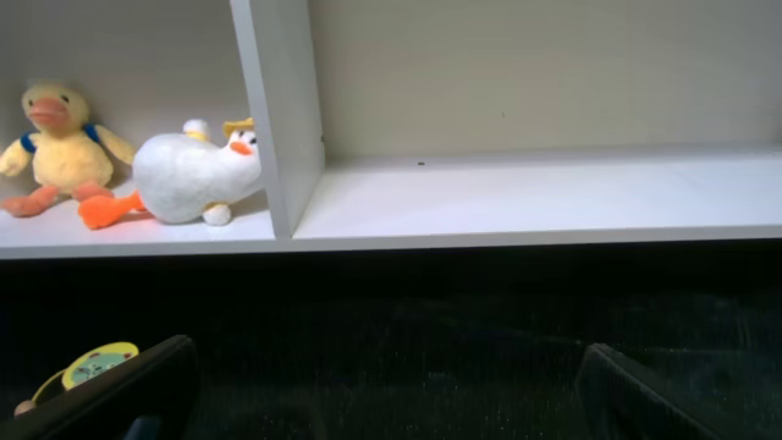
Left/right offset of the white duck plush with respect to the end effector?
A. 16.3 cm left
B. 16.3 cm right
A. 16.3 cm left
What's the distance from the claw tips to the yellow duck?
A. 66.0 cm
B. 42.8 cm
C. 101.9 cm
B. 42.8 cm
How far should I advance the hand so its fingertips are level with the white duck plush?
A. 11.1 cm
B. 22.7 cm
B. 22.7 cm
